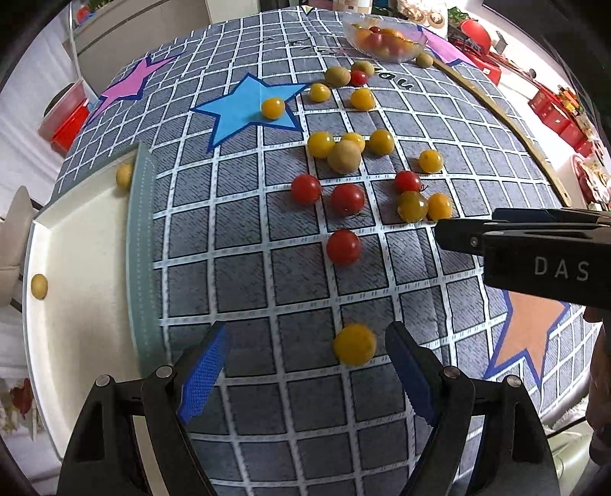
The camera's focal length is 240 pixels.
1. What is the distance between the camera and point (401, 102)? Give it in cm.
20cm
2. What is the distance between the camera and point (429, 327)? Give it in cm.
14cm
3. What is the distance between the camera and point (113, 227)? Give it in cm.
16cm
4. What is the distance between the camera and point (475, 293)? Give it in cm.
14cm
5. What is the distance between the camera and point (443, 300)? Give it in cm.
14cm
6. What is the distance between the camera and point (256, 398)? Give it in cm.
13cm
